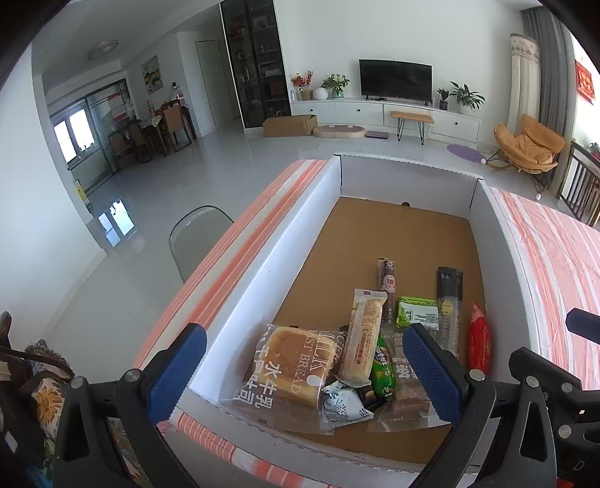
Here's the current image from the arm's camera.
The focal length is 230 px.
Operator: The white box seen at (492, 240) and the spot at pixel (392, 146): distance? [centimeters] Roughly is fine.
Robot: Straight-line distance, the white box seen at (492, 240) to the spot at pixel (392, 146): 221 centimeters.
Operator: The spot at pixel (149, 189) and the spot at pixel (130, 214): distance? [centimeters] Roughly is fine.
Robot: Straight-line distance, the spot at pixel (149, 189) to the spot at pixel (130, 214): 51 centimeters.
Operator: The spot at pixel (196, 248) and the spot at pixel (113, 161): distance? [centimeters] Roughly is fine.
Robot: Straight-line distance, the spot at pixel (196, 248) to the spot at pixel (113, 161): 444 centimeters.
Operator: The spot at pixel (253, 402) and the spot at pixel (287, 195): distance? [centimeters] Roughly is fine.
Robot: Straight-line distance, the spot at pixel (253, 402) to the spot at pixel (287, 195): 41 centimeters.
